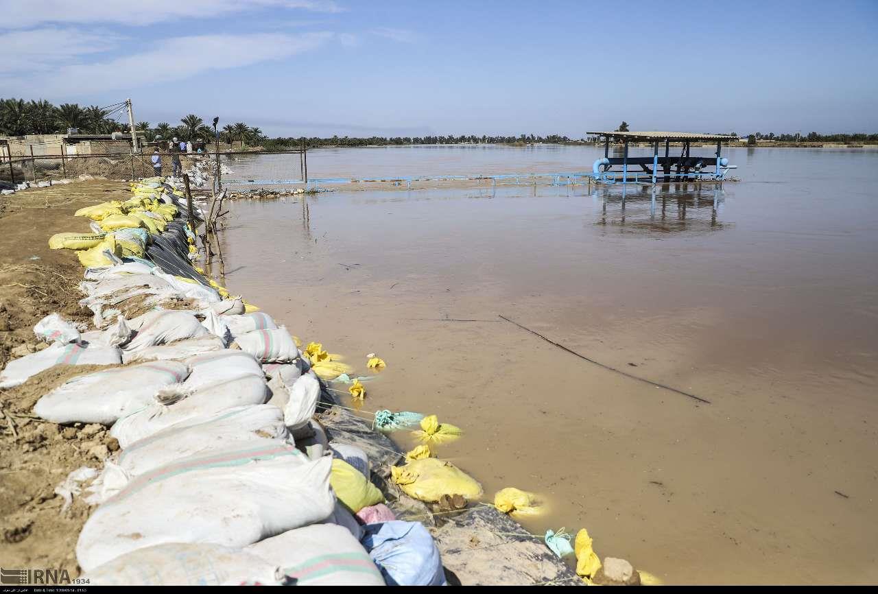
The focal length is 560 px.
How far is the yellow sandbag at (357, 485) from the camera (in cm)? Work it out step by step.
Edges: (333, 458), (381, 503)
Actual span: about 35.7 cm
Apparent span = sqrt((381 - 333)^2 + (503 - 458)^2) = 66 px
Distance = focal length * actual span / apparent span = 560 * 35.7 / 66 = 302.9 cm
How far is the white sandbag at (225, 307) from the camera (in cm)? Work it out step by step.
Edges: (210, 308), (244, 305)
Actual span: about 31.7 cm
Apparent span = sqrt((244 - 210)^2 + (308 - 305)^2) = 34 px
Distance = focal length * actual span / apparent span = 560 * 31.7 / 34 = 522.1 cm
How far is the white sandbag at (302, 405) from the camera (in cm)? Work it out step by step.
Edges: (310, 372), (293, 431)
Actual span: about 31.4 cm
Apparent span = sqrt((310 - 293)^2 + (431 - 372)^2) = 61 px
Distance = focal length * actual span / apparent span = 560 * 31.4 / 61 = 288.3 cm
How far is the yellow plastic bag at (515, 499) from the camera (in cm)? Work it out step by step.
Edges: (493, 500), (536, 500)
Actual span: about 29.2 cm
Apparent span = 536 - 493 = 43 px
Distance = focal length * actual span / apparent span = 560 * 29.2 / 43 = 380.3 cm
